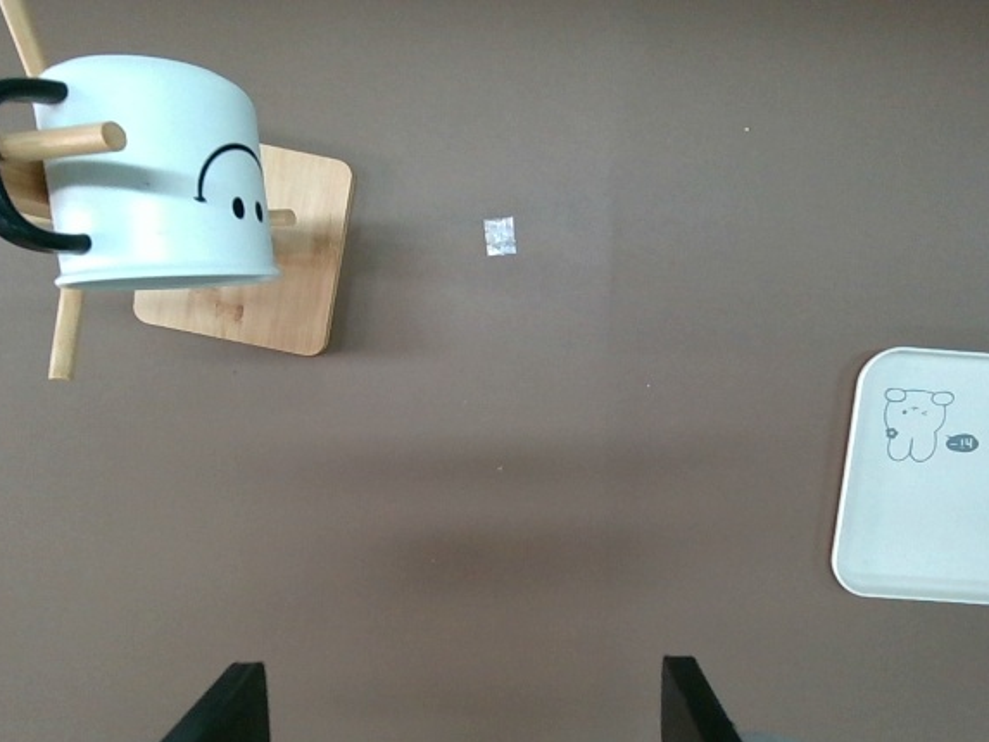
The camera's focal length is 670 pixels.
Moving straight along its axis, the tool tip reaches the level of the small pale scrap at (501, 235) after 403mm.
The sideways and vertical offset from the gripper's axis to the small pale scrap at (501, 235) is 1mm right and 181mm up.
